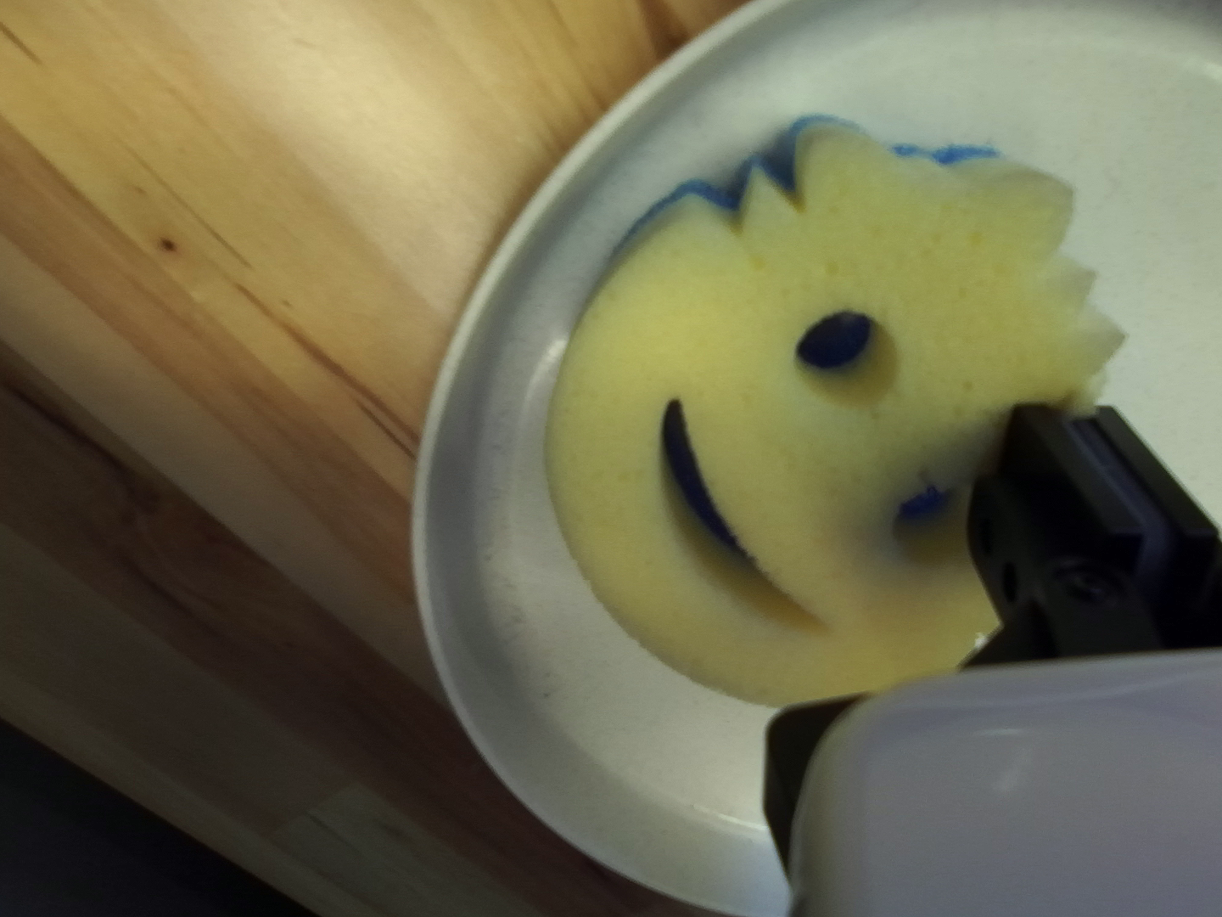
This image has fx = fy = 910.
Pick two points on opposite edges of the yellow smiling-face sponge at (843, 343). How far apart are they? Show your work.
Actual size ≈ 10.4 cm
Edges: (693, 680), (928, 155)
Size in the image = √((928 − 693)² + (680 − 155)²) = 575 px
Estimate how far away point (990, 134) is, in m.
0.17
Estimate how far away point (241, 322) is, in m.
0.18
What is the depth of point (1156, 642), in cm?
10.2
